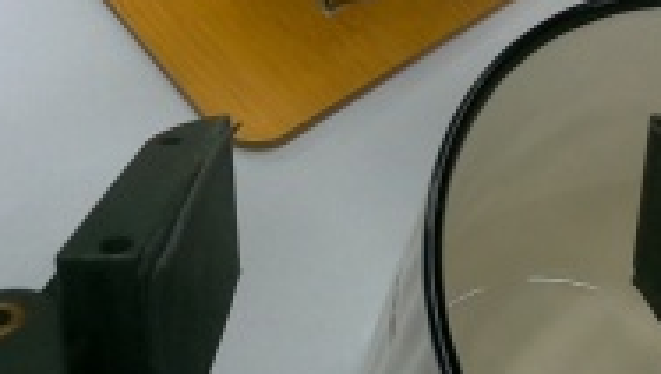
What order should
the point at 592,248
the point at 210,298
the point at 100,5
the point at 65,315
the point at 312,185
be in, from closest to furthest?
1. the point at 65,315
2. the point at 210,298
3. the point at 592,248
4. the point at 312,185
5. the point at 100,5

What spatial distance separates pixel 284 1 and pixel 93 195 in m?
0.08

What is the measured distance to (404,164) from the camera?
0.651ft

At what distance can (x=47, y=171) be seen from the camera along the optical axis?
0.623 ft

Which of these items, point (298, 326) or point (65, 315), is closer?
point (65, 315)

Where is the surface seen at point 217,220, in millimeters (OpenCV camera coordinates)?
(-13, 4, 89)

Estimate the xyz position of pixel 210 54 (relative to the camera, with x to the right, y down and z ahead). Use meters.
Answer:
(-0.032, -0.036, 0.206)

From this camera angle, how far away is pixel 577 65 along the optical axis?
0.11 meters

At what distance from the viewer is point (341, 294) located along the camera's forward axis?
18.0 centimetres

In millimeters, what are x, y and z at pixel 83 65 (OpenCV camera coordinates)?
(-66, -33, 206)

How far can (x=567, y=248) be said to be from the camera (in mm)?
169

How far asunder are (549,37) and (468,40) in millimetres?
126

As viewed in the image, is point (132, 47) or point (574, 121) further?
point (132, 47)

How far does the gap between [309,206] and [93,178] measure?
5.3cm

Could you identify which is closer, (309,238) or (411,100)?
(309,238)

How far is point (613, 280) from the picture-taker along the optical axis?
0.582 ft

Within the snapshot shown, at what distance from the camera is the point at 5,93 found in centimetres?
20.0

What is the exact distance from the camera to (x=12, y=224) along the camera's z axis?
0.18 metres

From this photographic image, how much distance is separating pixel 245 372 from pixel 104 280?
4.25 inches

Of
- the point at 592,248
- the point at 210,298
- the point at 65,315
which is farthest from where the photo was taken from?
the point at 592,248

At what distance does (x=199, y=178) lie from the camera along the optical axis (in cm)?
8.3

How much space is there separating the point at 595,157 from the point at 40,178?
129mm

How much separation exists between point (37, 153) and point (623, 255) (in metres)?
0.14
